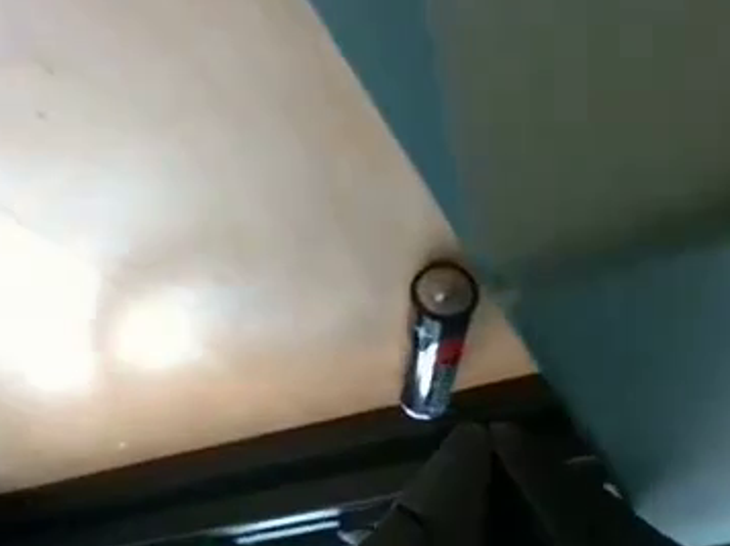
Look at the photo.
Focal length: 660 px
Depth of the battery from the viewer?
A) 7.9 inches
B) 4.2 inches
B)

